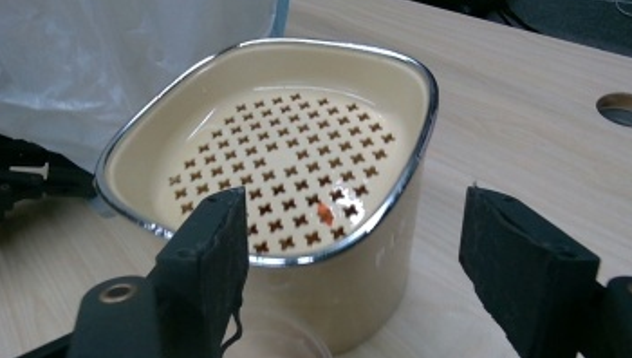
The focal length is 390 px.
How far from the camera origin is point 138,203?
17.7cm

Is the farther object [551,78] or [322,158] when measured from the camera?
[551,78]

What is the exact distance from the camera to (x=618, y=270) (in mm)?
243

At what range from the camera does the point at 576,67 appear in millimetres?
389

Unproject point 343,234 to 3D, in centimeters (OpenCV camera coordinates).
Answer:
(1.2, 2.4, 16.9)

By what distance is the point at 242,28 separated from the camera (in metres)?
0.258

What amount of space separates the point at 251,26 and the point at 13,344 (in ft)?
0.886

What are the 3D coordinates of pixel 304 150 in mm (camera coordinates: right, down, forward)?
(-6, -14, 205)

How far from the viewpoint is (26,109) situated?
24.2 cm

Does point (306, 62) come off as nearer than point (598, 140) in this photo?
Yes

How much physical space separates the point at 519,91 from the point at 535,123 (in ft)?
0.161

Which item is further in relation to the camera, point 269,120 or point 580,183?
point 580,183

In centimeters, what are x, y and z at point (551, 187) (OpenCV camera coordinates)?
(17.9, 0.6, 29.4)

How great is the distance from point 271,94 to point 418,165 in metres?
0.122

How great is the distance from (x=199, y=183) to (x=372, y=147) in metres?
0.090

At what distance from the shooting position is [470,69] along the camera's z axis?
1.349 feet

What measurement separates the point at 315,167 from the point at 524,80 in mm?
294

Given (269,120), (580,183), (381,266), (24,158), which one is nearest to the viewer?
(381,266)

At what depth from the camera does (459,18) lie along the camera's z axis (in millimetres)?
487

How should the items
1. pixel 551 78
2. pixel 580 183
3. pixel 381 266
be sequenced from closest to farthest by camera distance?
1. pixel 381 266
2. pixel 580 183
3. pixel 551 78

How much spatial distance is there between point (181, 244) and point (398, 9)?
1.725ft

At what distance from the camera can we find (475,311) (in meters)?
0.238

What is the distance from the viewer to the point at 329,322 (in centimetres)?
18.5
